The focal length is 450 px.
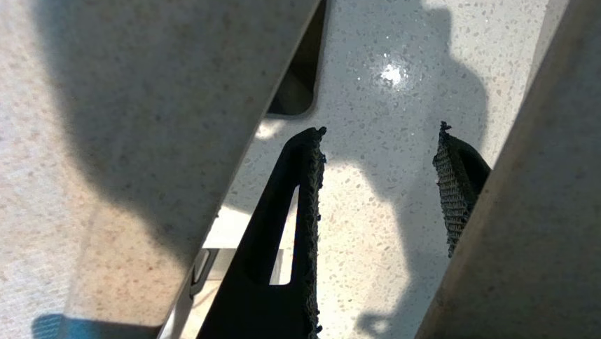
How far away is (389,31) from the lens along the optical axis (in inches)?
12.08

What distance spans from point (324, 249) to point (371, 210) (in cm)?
4.9

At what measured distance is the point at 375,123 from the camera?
32.7 centimetres

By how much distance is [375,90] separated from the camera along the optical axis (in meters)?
0.319

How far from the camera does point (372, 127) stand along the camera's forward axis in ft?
1.075

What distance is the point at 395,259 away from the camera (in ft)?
1.203

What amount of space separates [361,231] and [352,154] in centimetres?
6.5

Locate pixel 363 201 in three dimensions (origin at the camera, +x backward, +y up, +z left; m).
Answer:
(-0.346, -0.025, -0.049)

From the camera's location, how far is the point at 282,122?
32.1cm

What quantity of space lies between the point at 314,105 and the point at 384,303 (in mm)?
181

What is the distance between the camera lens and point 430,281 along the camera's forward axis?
37.8 cm

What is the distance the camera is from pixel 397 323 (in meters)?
0.388

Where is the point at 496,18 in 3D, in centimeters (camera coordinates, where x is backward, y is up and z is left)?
(-31.1, 10.8, -14.1)

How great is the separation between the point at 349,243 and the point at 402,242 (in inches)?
1.74

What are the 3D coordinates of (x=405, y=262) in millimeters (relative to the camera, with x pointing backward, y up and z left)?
(-369, -77, -88)

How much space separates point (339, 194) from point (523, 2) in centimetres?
19.3

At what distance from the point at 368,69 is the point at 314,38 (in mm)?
42

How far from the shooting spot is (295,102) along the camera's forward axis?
1.044 feet
